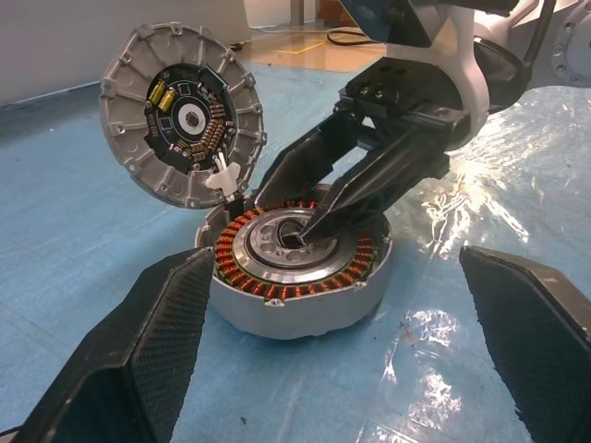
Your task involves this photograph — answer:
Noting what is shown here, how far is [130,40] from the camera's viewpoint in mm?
157

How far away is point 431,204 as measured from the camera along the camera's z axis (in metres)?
0.26

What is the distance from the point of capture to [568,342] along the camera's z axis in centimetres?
6.4

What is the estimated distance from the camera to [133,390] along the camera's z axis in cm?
6.0

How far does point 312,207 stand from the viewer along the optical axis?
19.7cm

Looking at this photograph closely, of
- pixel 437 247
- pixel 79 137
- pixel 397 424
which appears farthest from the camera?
pixel 79 137

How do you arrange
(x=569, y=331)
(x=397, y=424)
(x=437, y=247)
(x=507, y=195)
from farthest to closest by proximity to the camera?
(x=507, y=195) > (x=437, y=247) > (x=397, y=424) > (x=569, y=331)

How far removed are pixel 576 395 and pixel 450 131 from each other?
0.391 ft

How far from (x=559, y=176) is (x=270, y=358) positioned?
0.28 meters

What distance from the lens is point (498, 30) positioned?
19.4 cm

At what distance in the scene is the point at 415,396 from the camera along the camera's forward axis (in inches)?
5.55

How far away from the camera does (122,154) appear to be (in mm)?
157

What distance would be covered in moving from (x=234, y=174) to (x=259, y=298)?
8.0 centimetres

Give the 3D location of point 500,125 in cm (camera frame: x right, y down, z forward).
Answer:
(22.0, -10.8, 39.0)

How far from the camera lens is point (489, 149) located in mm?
340

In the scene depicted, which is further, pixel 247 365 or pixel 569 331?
pixel 247 365

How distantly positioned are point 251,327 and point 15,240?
18.2 centimetres

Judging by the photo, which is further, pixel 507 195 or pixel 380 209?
pixel 507 195

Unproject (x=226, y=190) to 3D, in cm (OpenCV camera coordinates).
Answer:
(-3.7, -1.8, 19.3)

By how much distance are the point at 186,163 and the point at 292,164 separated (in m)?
0.05

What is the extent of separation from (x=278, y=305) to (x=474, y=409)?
0.08 meters

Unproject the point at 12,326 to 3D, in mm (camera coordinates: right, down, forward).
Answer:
(-138, 49, 175)

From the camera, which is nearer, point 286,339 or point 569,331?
point 569,331
